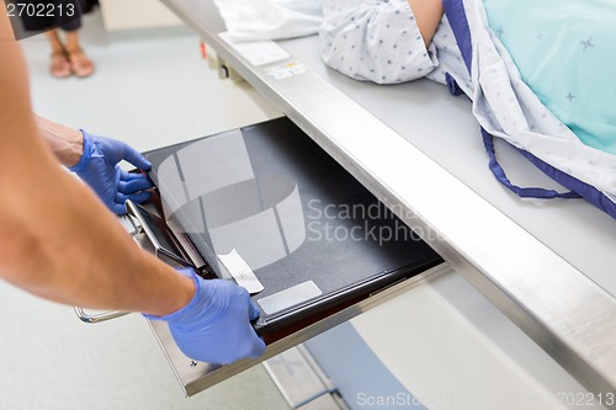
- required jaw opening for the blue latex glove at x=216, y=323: 11 centimeters
